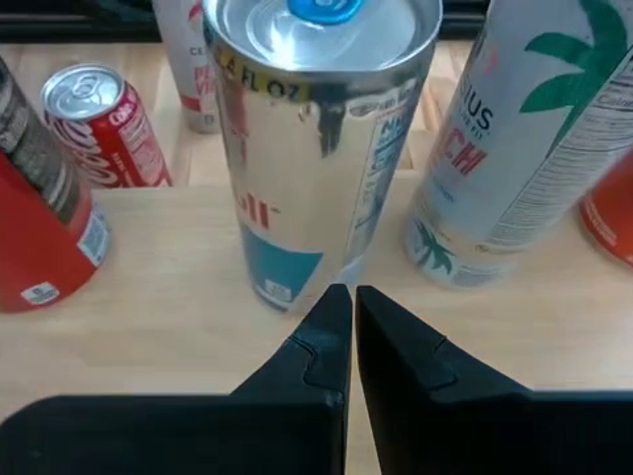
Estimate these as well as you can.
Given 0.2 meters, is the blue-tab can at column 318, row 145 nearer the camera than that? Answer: Yes.
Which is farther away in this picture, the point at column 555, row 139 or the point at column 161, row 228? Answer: point at column 161, row 228
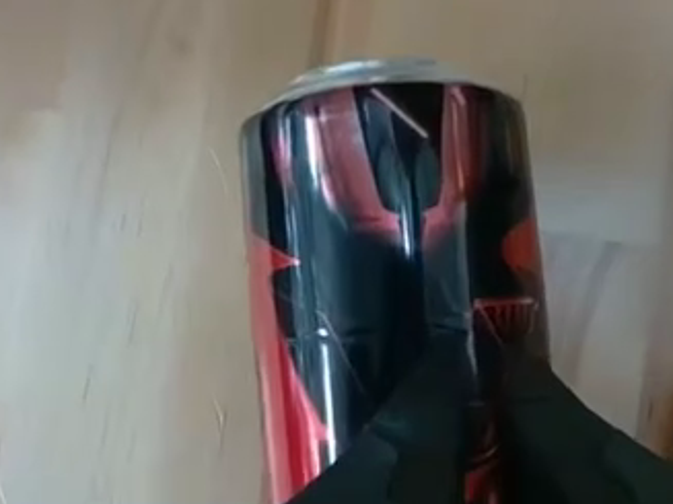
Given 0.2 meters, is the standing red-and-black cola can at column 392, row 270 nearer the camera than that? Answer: Yes.
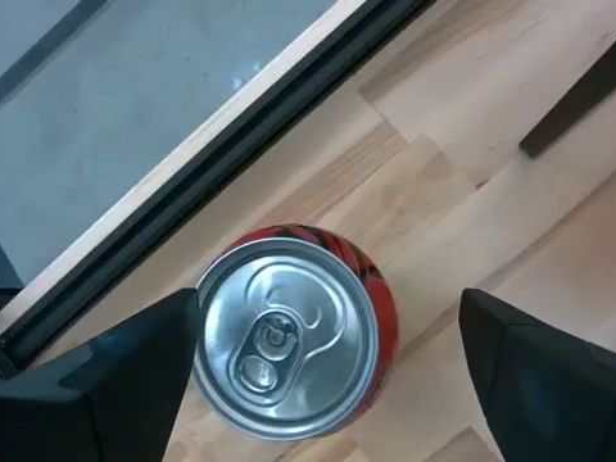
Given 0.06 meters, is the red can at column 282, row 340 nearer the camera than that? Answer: No.
